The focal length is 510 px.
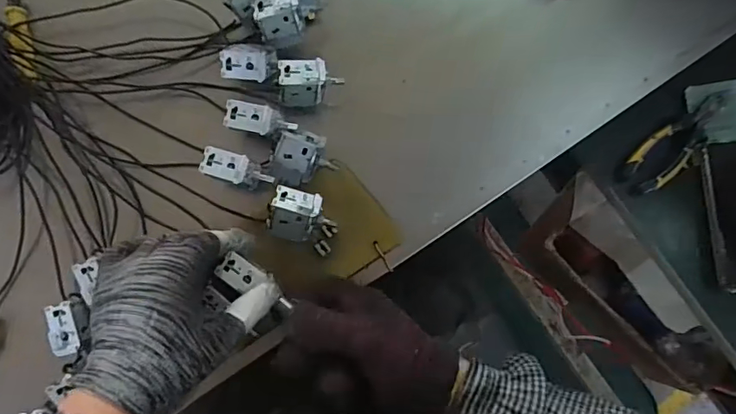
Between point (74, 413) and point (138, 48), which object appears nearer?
point (74, 413)

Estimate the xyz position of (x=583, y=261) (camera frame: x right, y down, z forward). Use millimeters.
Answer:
(291, 73, 687)

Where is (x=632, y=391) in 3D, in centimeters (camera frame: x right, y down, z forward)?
(61.5, 42.8, 118.1)

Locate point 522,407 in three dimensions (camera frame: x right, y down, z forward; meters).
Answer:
(0.108, 0.140, 0.355)

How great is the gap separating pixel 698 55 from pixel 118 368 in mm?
614

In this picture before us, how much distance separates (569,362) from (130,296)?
104.9 centimetres

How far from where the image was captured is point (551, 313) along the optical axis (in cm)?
114.6

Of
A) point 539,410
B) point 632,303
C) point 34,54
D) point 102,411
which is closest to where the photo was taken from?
point 102,411

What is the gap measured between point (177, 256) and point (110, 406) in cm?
10.0

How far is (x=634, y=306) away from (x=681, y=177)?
0.187 meters

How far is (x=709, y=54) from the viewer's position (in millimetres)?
551

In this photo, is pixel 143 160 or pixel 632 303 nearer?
pixel 143 160

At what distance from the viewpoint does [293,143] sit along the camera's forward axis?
431 mm

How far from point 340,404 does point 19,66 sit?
0.382 meters

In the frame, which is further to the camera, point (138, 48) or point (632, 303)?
point (632, 303)

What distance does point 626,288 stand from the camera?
2.176 feet

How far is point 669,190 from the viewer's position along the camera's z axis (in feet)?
1.811

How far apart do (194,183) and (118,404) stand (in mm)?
208

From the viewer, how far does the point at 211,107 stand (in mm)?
472

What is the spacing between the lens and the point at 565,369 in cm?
113.9

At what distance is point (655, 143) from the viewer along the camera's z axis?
1.830ft

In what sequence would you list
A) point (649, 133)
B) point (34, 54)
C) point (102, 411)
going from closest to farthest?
1. point (102, 411)
2. point (34, 54)
3. point (649, 133)

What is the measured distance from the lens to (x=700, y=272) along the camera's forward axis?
21.76 inches
